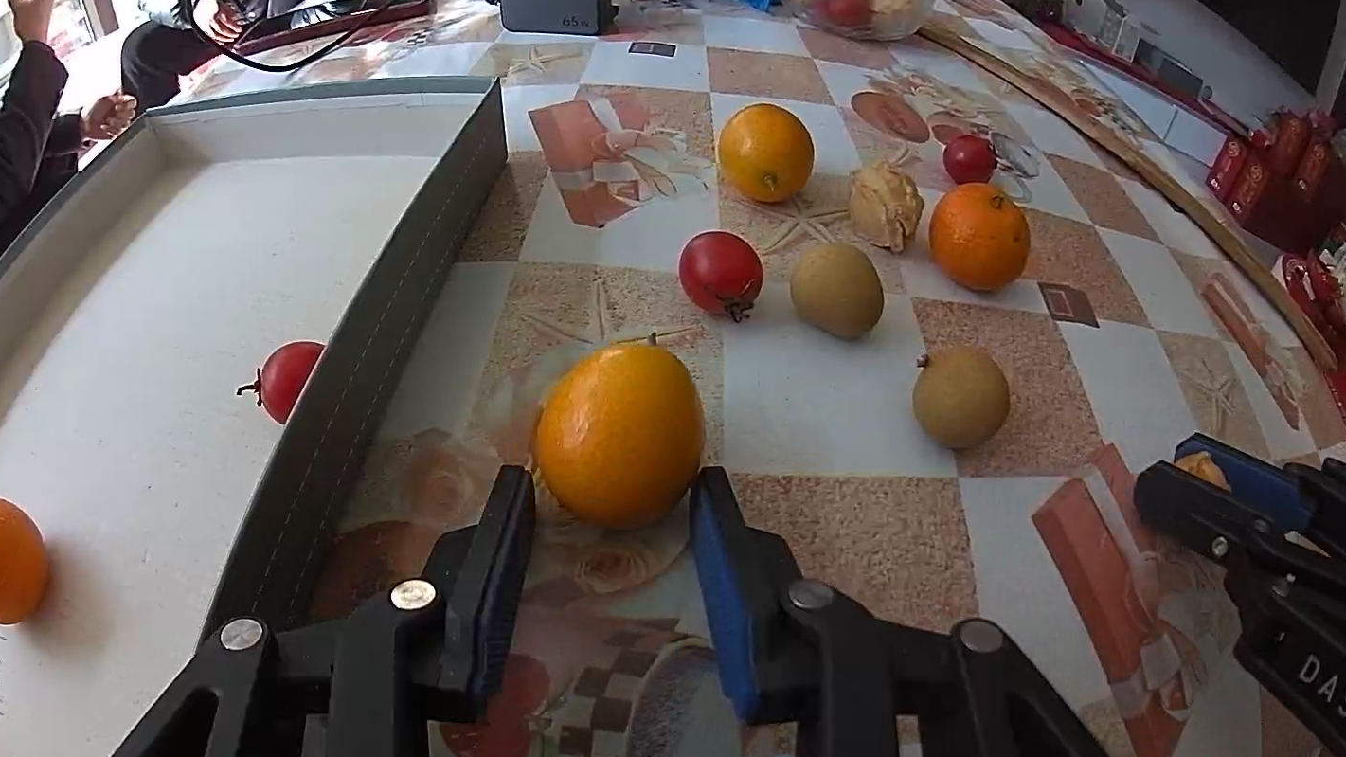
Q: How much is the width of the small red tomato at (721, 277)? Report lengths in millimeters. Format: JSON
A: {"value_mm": 24}
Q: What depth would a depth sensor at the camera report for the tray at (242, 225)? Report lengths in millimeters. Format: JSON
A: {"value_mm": 197}
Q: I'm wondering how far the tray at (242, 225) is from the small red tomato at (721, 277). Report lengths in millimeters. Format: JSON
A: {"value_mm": 184}
